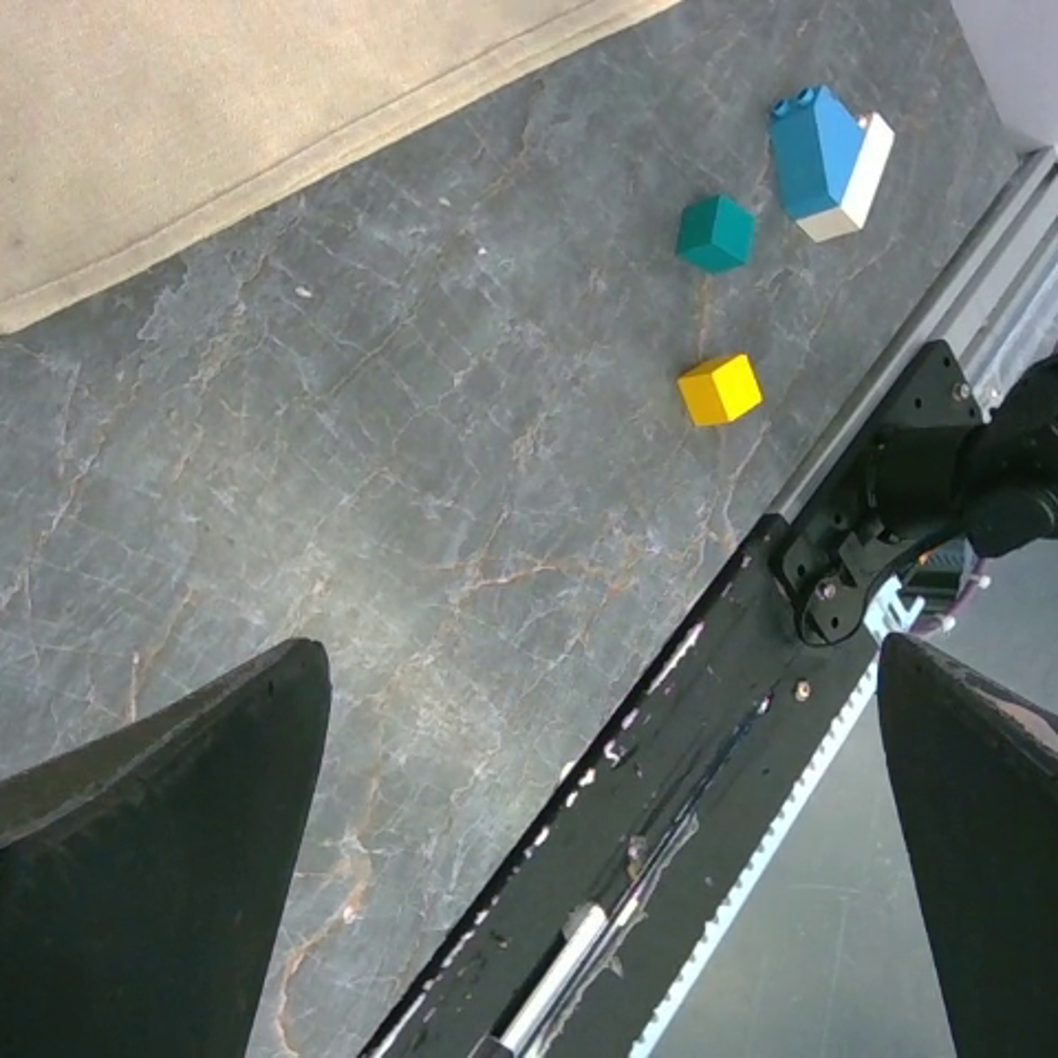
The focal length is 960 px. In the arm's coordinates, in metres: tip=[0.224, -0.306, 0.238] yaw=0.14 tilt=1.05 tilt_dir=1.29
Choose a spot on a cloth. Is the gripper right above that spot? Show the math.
Cloth: at (7, 144)
Going straight down, the gripper lands at: (218, 603)
Gap right in the image ~ -0.066 m
Gap up in the image ~ 0.145 m
Image right, in the arm's axes = (cos(yaw), sin(yaw)) = (cos(0.14), sin(0.14)) = (0.990, 0.140)
Image up, in the arm's axes = (-sin(yaw), cos(yaw)) = (-0.140, 0.990)
Move = gap right * image right + gap up * image up = -0.066 * (0.990, 0.140) + 0.145 * (-0.140, 0.990) = (-0.086, 0.134) m
New position = tip + move = (0.224, -0.306) + (-0.086, 0.134) = (0.138, -0.172) m
Length of the move = sqrt((-0.086)**2 + 0.134**2) = 0.159 m
Lined up (within 0.02 m)? 0.159 >= 0.02, so no
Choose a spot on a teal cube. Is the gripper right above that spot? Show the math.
Teal cube: at (715, 221)
Going straight down, the gripper lands at: (218, 603)
Gap right in the image ~ 0.212 m
Gap up in the image ~ 0.172 m
Image right, in the arm's axes = (cos(yaw), sin(yaw)) = (cos(0.14), sin(0.14)) = (0.990, 0.140)
Image up, in the arm's axes = (-sin(yaw), cos(yaw)) = (-0.140, 0.990)
Move = gap right * image right + gap up * image up = 0.212 * (0.990, 0.140) + 0.172 * (-0.140, 0.990) = (0.186, 0.200) m
New position = tip + move = (0.224, -0.306) + (0.186, 0.200) = (0.410, -0.106) m
Length of the move = sqrt(0.186**2 + 0.200**2) = 0.273 m
Lined up (within 0.02 m)? 0.273 >= 0.02, so no
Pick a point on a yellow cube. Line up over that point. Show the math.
Yellow cube: at (721, 391)
Going straight down, the gripper lands at: (218, 603)
Gap right in the image ~ 0.218 m
Gap up in the image ~ 0.093 m
Image right, in the arm's axes = (cos(yaw), sin(yaw)) = (cos(0.14), sin(0.14)) = (0.990, 0.140)
Image up, in the arm's axes = (-sin(yaw), cos(yaw)) = (-0.140, 0.990)
Move = gap right * image right + gap up * image up = 0.218 * (0.990, 0.140) + 0.093 * (-0.140, 0.990) = (0.203, 0.123) m
New position = tip + move = (0.224, -0.306) + (0.203, 0.123) = (0.427, -0.183) m
Length of the move = sqrt(0.203**2 + 0.123**2) = 0.237 m
Lined up to begin with (within 0.02 m)? 0.237 >= 0.02, so no
